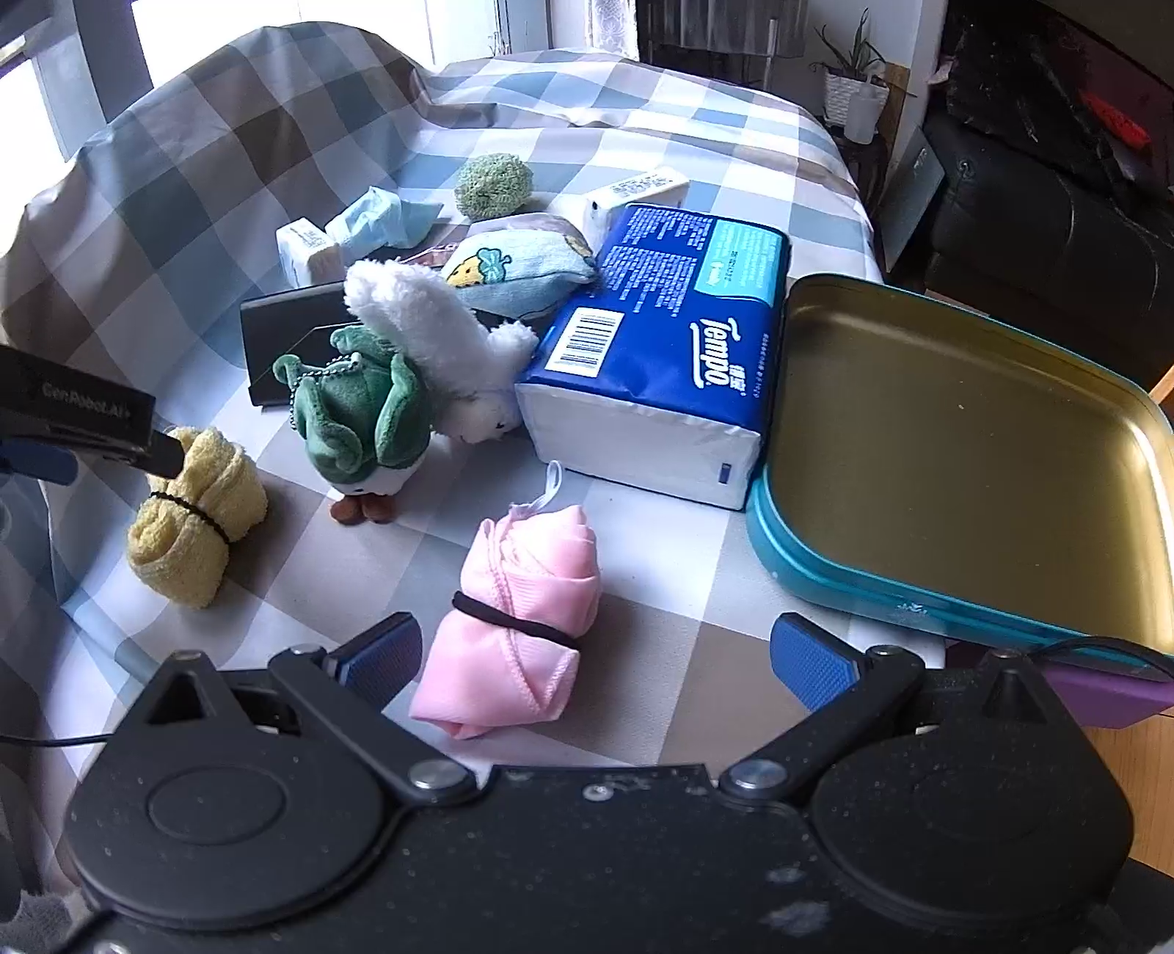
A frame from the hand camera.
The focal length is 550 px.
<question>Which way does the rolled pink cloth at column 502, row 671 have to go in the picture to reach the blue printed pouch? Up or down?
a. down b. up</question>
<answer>b</answer>
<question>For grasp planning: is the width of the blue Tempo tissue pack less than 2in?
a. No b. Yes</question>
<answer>a</answer>
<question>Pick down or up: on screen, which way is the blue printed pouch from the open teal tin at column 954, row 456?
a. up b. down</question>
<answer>a</answer>
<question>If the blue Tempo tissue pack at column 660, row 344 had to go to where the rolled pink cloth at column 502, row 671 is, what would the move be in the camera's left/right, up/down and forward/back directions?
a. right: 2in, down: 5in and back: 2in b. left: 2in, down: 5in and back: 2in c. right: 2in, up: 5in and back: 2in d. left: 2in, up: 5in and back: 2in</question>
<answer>b</answer>
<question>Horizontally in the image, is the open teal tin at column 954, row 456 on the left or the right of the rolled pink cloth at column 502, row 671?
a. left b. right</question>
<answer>b</answer>
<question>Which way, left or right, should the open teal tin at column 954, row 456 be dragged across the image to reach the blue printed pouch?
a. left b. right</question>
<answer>a</answer>
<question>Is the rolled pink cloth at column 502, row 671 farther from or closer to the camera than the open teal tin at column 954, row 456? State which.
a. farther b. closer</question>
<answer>b</answer>
